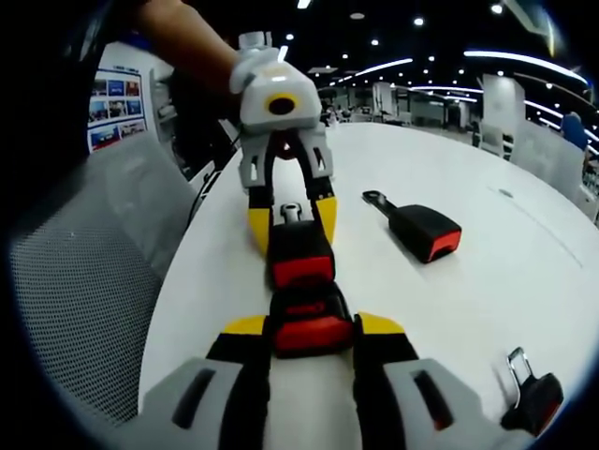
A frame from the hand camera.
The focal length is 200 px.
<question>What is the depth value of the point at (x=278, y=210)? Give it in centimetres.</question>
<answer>roughly 27.1 centimetres</answer>
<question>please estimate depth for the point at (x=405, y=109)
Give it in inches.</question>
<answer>roughly 173.3 inches</answer>
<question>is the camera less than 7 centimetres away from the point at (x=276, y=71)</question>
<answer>no</answer>
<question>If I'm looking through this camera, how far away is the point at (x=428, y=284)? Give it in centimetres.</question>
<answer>roughly 14.0 centimetres</answer>
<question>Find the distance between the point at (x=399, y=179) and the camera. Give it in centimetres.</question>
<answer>roughly 33.1 centimetres</answer>
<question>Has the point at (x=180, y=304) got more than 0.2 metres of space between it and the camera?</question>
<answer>no</answer>
